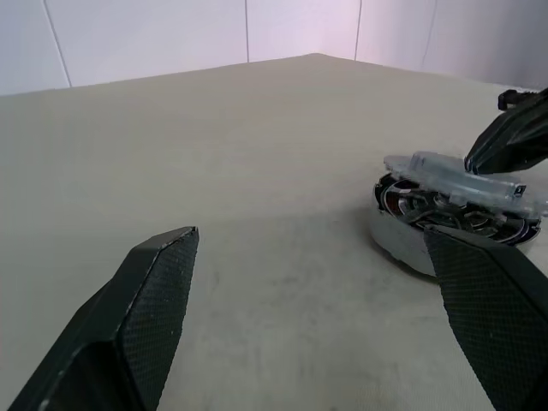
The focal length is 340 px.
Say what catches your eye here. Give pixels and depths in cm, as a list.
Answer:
- housing (402,248): 19.0 cm
- rotor (446,208): 17.9 cm

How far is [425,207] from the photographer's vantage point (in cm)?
18.4

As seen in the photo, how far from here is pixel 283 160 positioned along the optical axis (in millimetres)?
326

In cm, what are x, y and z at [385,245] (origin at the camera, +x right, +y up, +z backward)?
(6.6, -2.1, -19.9)

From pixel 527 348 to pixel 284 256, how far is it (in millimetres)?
152

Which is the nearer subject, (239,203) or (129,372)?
(129,372)

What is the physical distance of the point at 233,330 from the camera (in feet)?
0.527

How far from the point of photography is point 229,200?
261 mm

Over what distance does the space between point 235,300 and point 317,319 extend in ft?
0.143

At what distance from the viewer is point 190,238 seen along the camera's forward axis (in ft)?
0.321

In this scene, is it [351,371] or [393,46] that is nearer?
[351,371]

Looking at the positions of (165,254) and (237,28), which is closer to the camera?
(165,254)

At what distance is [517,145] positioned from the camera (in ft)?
0.530

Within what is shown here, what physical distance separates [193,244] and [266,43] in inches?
30.71

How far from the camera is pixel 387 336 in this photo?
158 mm

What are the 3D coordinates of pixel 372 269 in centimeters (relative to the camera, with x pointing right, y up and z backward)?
(5.8, -3.6, -19.9)

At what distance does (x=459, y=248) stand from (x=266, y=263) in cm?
13.2

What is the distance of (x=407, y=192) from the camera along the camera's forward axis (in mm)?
197
